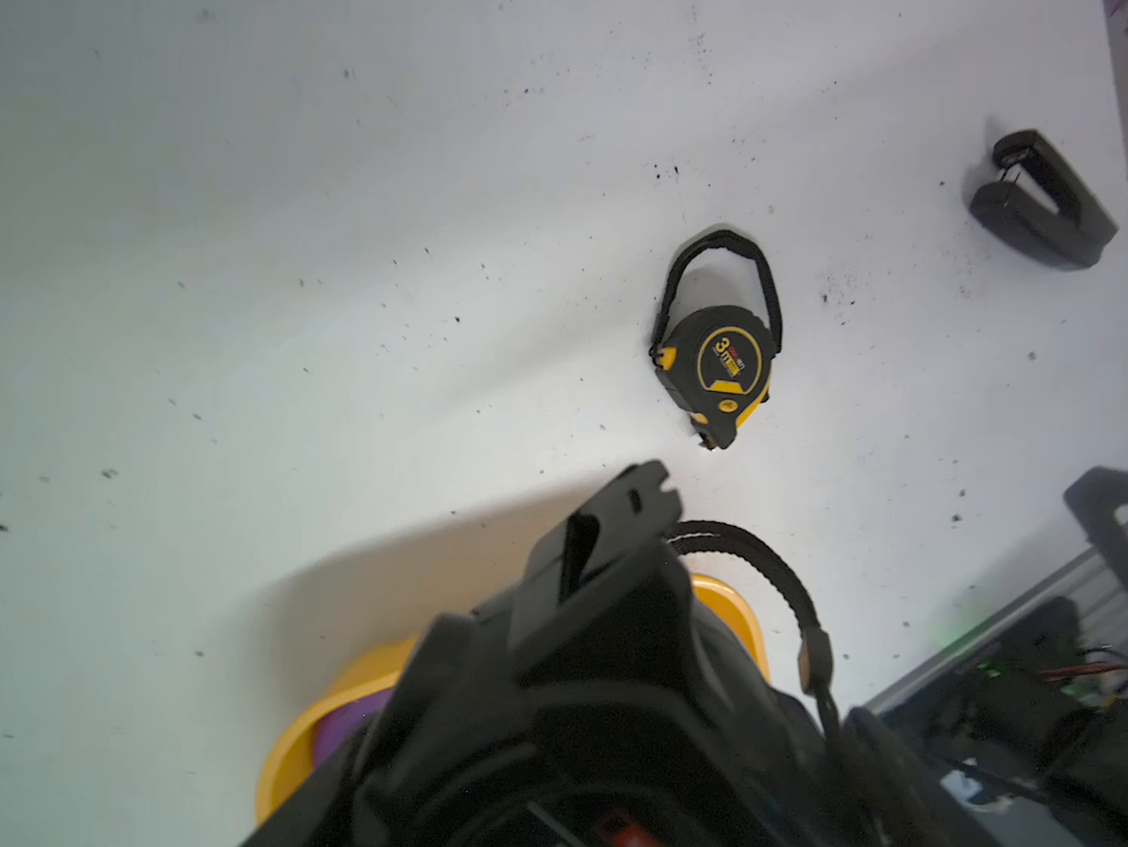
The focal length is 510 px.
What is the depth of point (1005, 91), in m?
0.349
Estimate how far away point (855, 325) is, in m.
0.339
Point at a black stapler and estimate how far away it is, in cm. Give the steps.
Location: (1063, 236)
Opposite edges: (992, 160), (1095, 262)
Apparent size = sqrt((1095 - 992)^2 + (262 - 160)^2) = 145 px
Actual size ≈ 9.9 cm
Depth = focal length * actual size / apparent size = 510 * 9.9 / 145 = 34.8 cm
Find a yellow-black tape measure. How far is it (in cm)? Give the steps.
Location: (717, 353)
Opposite edges: (655, 323), (777, 353)
Apparent size = sqrt((777 - 655)^2 + (353 - 323)^2) = 126 px
Actual size ≈ 7.2 cm
Depth = focal length * actual size / apparent size = 510 * 7.2 / 126 = 29.1 cm
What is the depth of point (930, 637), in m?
0.390
